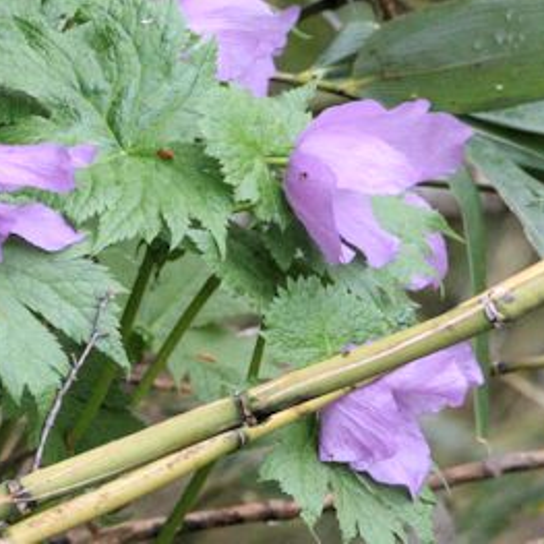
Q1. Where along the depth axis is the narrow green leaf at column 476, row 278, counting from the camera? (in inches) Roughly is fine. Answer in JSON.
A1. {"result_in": 42}

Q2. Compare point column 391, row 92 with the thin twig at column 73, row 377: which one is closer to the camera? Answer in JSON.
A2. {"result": "thin twig at column 73, row 377"}

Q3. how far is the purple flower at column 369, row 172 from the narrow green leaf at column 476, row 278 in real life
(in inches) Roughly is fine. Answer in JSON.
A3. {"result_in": 8}

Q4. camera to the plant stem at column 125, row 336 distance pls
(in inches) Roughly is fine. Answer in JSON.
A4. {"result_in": 36}

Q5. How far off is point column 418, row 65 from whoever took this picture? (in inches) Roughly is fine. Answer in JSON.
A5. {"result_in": 45}

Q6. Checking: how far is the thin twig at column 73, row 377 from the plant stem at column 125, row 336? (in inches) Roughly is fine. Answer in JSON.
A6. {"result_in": 4}

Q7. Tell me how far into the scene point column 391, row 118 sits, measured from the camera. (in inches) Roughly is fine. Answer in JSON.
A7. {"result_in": 35}

